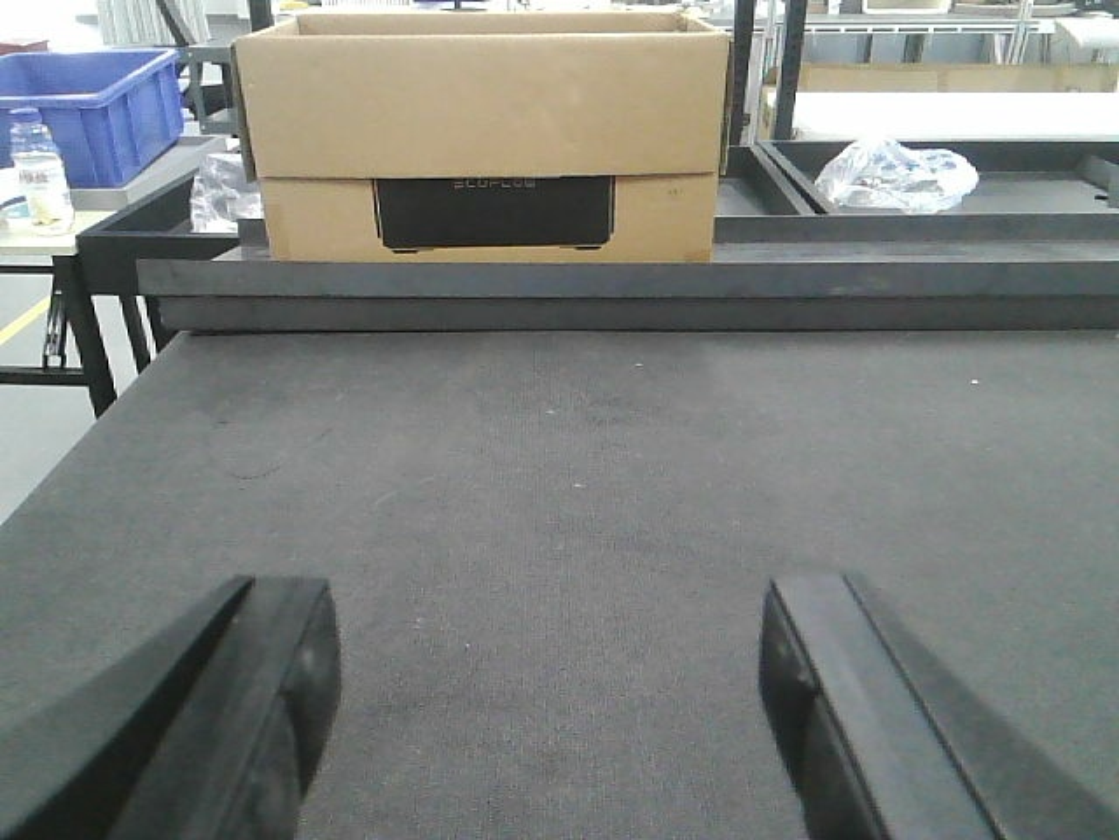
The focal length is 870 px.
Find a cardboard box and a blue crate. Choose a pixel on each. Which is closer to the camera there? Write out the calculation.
Cardboard box: at (481, 123), depth ≈ 84.6 cm
Blue crate: at (97, 105), depth ≈ 143.4 cm
Compare the depths: 84.6 < 143.4
Closer: cardboard box
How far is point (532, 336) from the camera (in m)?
0.916
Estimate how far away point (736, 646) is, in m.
0.524
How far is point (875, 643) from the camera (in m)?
0.092
